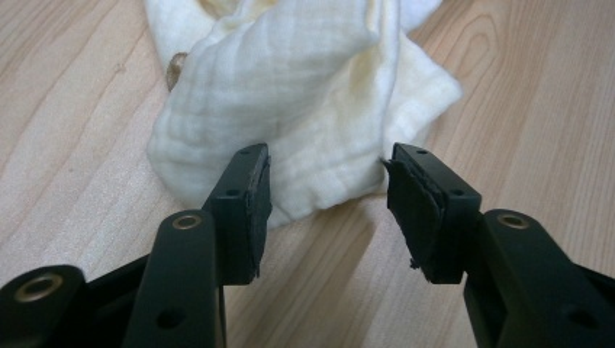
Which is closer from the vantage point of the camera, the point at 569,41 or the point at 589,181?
the point at 589,181

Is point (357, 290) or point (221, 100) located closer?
point (221, 100)

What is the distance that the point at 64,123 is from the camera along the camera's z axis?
0.352ft

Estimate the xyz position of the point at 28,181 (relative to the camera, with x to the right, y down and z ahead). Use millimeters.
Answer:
(-89, 2, 100)

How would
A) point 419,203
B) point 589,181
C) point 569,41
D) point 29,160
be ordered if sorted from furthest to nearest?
point 569,41 → point 589,181 → point 29,160 → point 419,203

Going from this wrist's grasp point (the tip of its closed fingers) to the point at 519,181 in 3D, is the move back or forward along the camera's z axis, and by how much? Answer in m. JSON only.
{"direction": "forward", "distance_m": 0.022}

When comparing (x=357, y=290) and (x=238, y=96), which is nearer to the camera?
(x=238, y=96)

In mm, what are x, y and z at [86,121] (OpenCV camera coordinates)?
(-77, -19, 109)

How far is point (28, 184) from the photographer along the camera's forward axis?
100 mm

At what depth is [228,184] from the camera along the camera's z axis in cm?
7.4

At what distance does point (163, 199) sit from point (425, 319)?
0.10 meters

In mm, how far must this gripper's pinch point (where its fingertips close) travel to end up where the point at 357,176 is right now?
17

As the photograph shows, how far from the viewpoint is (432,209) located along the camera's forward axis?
0.238 ft

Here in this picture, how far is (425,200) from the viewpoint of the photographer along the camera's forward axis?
0.07 meters

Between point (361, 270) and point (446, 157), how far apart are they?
0.195 ft

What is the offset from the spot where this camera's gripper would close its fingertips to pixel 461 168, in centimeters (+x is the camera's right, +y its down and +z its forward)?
(5.4, -0.4, 1.9)

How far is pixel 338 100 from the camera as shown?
95 millimetres

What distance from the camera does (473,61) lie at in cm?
14.9

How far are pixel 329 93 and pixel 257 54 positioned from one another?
0.02 m

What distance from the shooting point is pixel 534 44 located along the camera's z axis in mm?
161

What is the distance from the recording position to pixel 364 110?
93mm

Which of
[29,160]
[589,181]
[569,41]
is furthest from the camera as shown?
[569,41]

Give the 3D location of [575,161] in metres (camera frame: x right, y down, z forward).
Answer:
(0.122, -0.006, 0.142)

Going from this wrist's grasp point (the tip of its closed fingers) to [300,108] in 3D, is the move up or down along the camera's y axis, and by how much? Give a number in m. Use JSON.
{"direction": "up", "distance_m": 0.021}

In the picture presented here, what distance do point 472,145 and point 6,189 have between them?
0.558ft

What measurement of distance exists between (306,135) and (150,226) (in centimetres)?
5.9
